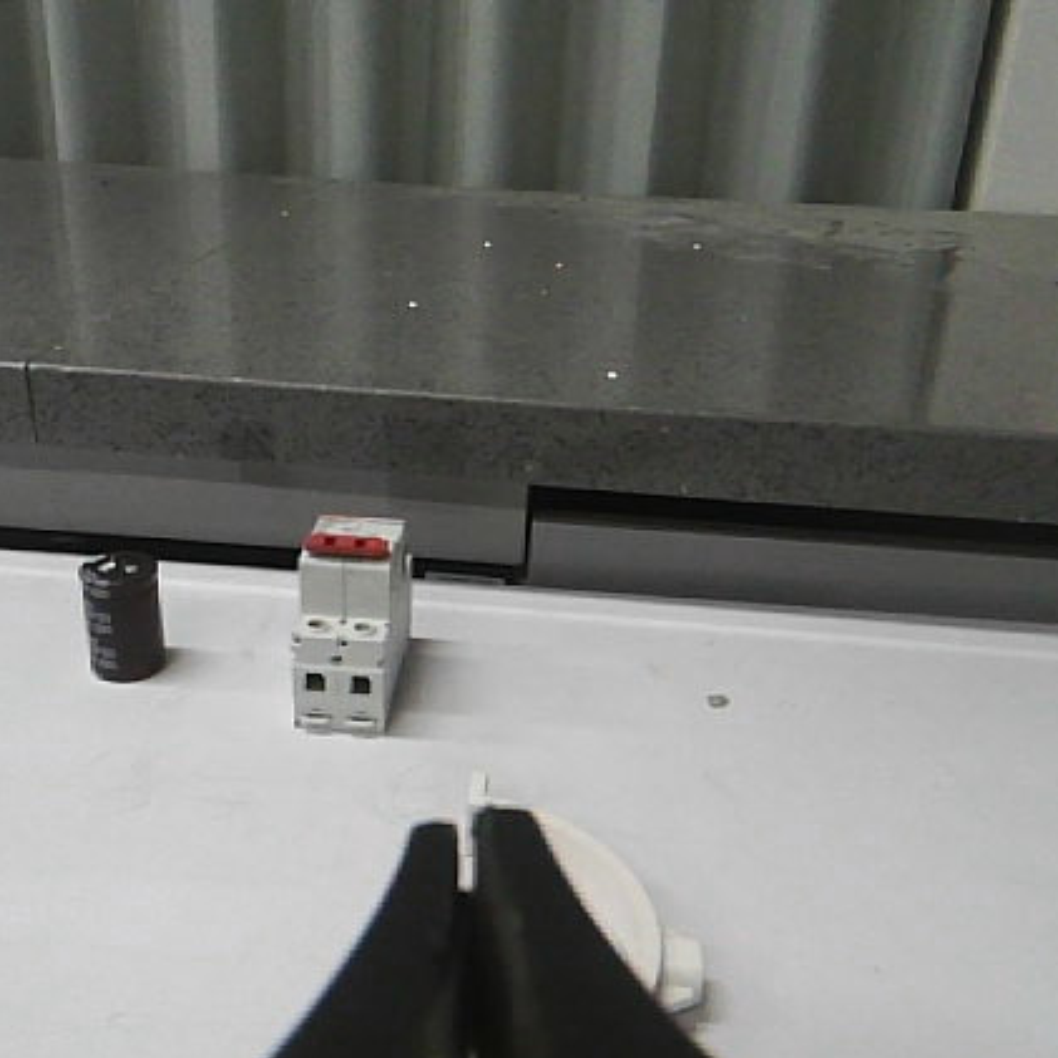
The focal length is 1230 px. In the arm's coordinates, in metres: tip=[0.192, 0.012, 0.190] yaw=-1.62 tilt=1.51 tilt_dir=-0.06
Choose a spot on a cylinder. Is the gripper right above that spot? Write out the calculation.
Cylinder: pixel (121, 619)
Where the gripper would land: below the image
Gap right in the image ≈ -0.141 m
Gap up in the image ≈ 0.354 m
Image right, in the arm's axes = (cos(yaw), sin(yaw)) = (cos(-1.62), sin(-1.62)) = (-0.049, -0.999)
Image up, in the arm's axes = (-sin(yaw), cos(yaw)) = (0.999, -0.049)
Move = gap right · image right + gap up · image up = -0.141 · (-0.049, -0.999) + 0.354 · (0.999, -0.049) = (0.361, 0.124) m
New position = tip + move = (0.192, 0.012) + (0.361, 0.124) = (0.553, 0.136) m
Length of the move = √(0.361² + 0.124²) = 0.382 m
Lined up (within 0.02 m)? 0.382 ≥ 0.02, so no
